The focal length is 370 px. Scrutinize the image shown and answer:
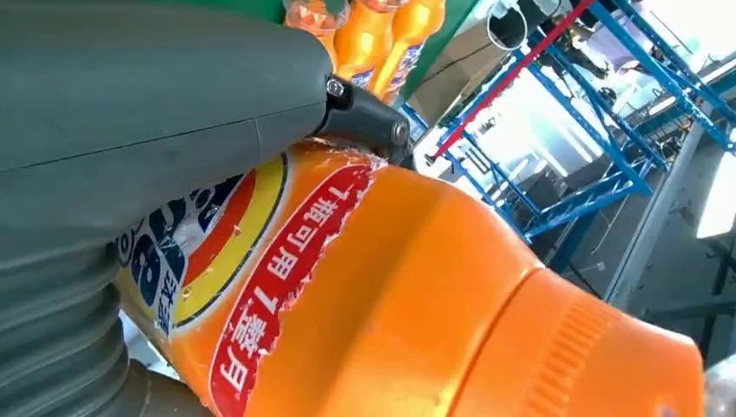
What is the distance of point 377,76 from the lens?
0.575 m
